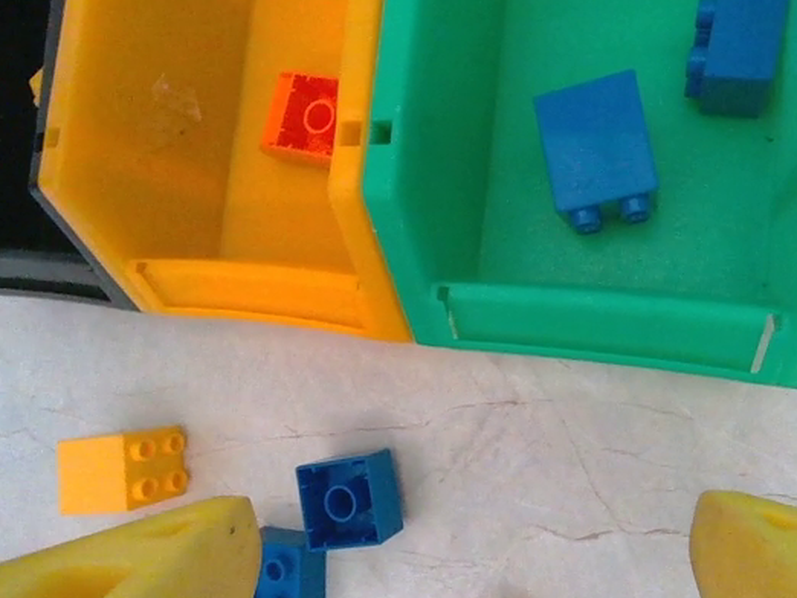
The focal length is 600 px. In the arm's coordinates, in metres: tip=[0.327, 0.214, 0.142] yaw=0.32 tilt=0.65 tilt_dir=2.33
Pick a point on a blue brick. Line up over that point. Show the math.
Blue brick: pixel (350, 495)
Going straight down, the gripper lands at: (585, 438)
Error right in the image ≈ -0.087 m
Error up in the image ≈ -0.022 m
Image right, in the arm's axes = (cos(yaw), sin(yaw)) = (cos(0.32), sin(0.32)) = (0.949, 0.315)
Image up, in the arm's axes = (-sin(yaw), cos(yaw)) = (-0.315, 0.949)
Move = error right × image right + error up × image up = -0.087 × (0.949, 0.315) + (-0.022) × (-0.315, 0.949) = (-0.076, -0.048) m
New position = tip + move = (0.327, 0.214) + (-0.076, -0.048) = (0.251, 0.166) m
Distance to move = √((-0.076)² + (-0.048)²) = 0.090 m
Lined up already (within 0.02 m)? 0.090 ≥ 0.02, so no
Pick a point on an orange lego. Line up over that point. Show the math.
Orange lego: pixel (112, 473)
Going straight down, the gripper lands at: (585, 438)
Error right in the image ≈ -0.190 m
Error up in the image ≈ -0.016 m
Image right, in the arm's axes = (cos(yaw), sin(yaw)) = (cos(0.32), sin(0.32)) = (0.949, 0.315)
Image up, in the arm's axes = (-sin(yaw), cos(yaw)) = (-0.315, 0.949)
Move = error right × image right + error up × image up = -0.190 × (0.949, 0.315) + (-0.016) × (-0.315, 0.949) = (-0.175, -0.075) m
New position = tip + move = (0.327, 0.214) + (-0.175, -0.075) = (0.152, 0.139) m
Distance to move = √((-0.175)² + (-0.075)²) = 0.190 m
Lined up already (within 0.02 m)? 0.190 ≥ 0.02, so no
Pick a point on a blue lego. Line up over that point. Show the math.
Blue lego: pixel (590, 122)
Going straight down, the gripper lands at: (585, 438)
Error right in the image ≈ 0.010 m
Error up in the image ≈ 0.101 m
Image right, in the arm's axes = (cos(yaw), sin(yaw)) = (cos(0.32), sin(0.32)) = (0.949, 0.315)
Image up, in the arm's axes = (-sin(yaw), cos(yaw)) = (-0.315, 0.949)
Move = error right × image right + error up × image up = 0.010 × (0.949, 0.315) + 0.101 × (-0.315, 0.949) = (-0.022, 0.099) m
New position = tip + move = (0.327, 0.214) + (-0.022, 0.099) = (0.305, 0.313) m
Distance to move = √((-0.022)² + 0.099²) = 0.101 m
Lined up already (within 0.02 m)? 0.101 ≥ 0.02, so no
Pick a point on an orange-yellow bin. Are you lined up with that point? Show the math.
Orange-yellow bin: pixel (187, 23)
Going straight down, the gripper lands at: (585, 438)
Error right in the image ≈ -0.145 m
Error up in the image ≈ 0.164 m
Image right, in the arm's axes = (cos(yaw), sin(yaw)) = (cos(0.32), sin(0.32)) = (0.949, 0.315)
Image up, in the arm's axes = (-sin(yaw), cos(yaw)) = (-0.315, 0.949)
Move = error right × image right + error up × image up = -0.145 × (0.949, 0.315) + 0.164 × (-0.315, 0.949) = (-0.189, 0.110) m
New position = tip + move = (0.327, 0.214) + (-0.189, 0.110) = (0.138, 0.324) m
Distance to move = √((-0.189)² + 0.110²) = 0.219 m
Lined up (within 0.02 m)? 0.219 ≥ 0.02, so no
